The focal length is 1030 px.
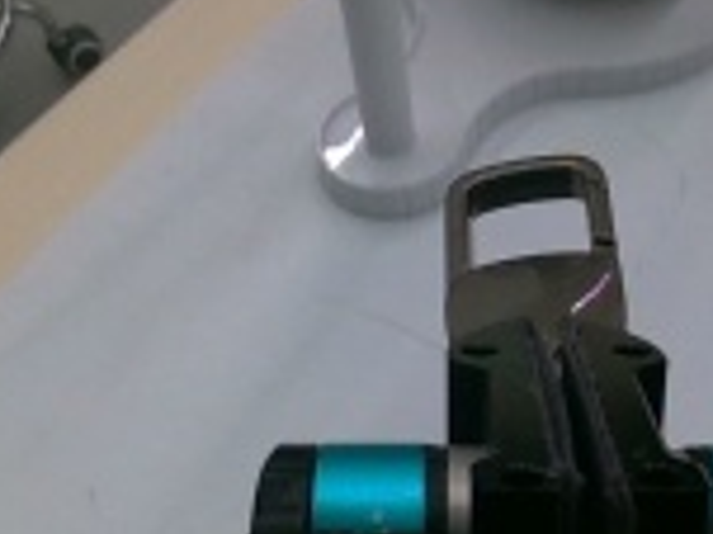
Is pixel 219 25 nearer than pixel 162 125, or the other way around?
pixel 162 125

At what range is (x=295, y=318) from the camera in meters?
0.38

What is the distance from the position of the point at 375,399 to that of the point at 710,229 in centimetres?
14.3

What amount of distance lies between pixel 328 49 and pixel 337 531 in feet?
1.29

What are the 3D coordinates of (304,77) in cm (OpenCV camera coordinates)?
(-2.1, -8.0, 45.1)

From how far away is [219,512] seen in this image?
1.096 ft

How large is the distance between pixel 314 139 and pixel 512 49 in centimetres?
9.0

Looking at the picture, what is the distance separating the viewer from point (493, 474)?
82 mm

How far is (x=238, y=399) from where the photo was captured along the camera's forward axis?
359mm

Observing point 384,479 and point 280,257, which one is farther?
point 280,257

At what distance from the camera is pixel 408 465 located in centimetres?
8.6

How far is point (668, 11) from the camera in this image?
1.422ft

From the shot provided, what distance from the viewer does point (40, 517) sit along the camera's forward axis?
0.34 metres

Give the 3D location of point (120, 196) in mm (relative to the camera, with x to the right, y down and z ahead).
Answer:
(-93, -27, 422)

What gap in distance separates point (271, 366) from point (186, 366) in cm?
3.1

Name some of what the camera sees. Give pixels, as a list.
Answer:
- grey metal clasp (540, 300)

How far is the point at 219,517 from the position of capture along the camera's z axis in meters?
0.33
